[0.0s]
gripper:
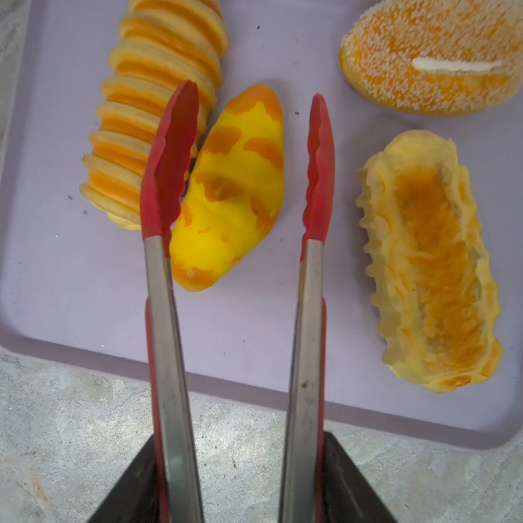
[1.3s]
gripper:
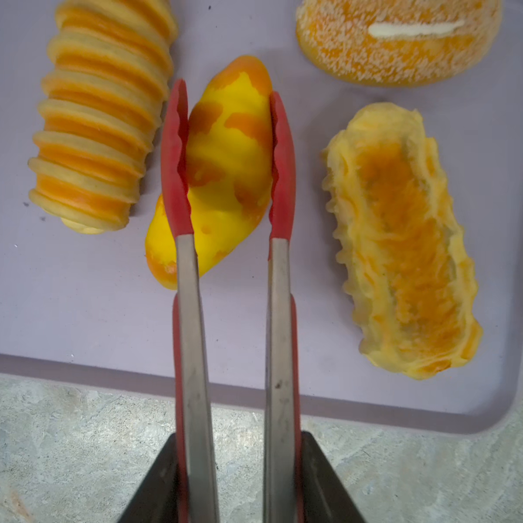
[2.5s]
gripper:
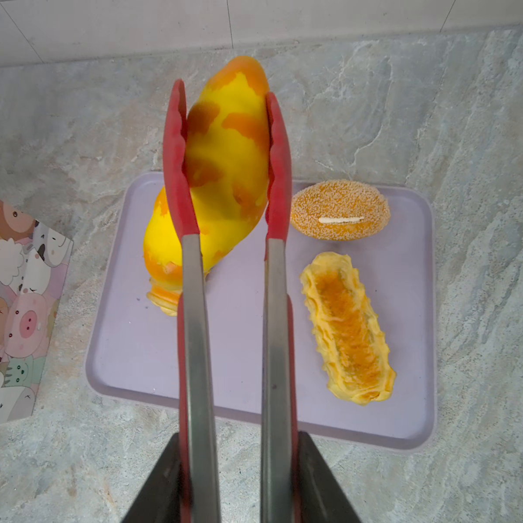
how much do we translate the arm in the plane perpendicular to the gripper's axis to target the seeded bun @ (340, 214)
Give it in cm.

About 11 centimeters right and 1 centimeter up.

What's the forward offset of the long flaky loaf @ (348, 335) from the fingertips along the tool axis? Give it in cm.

The long flaky loaf @ (348, 335) is 17 centimeters ahead.

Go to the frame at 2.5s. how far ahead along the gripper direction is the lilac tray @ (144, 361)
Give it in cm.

I'd say 21 centimeters.

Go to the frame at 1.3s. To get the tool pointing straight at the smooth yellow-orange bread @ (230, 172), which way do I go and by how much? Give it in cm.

Shift 0 centimeters left and 7 centimeters up.

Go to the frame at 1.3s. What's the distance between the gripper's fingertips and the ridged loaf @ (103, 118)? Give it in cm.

The ridged loaf @ (103, 118) is 17 centimeters away.

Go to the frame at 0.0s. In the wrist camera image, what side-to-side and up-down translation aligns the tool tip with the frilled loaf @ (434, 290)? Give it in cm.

Approximately 11 centimeters right and 1 centimeter up.

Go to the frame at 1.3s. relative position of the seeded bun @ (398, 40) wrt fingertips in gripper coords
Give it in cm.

Go 8 centimeters right, 12 centimeters up and 13 centimeters forward.

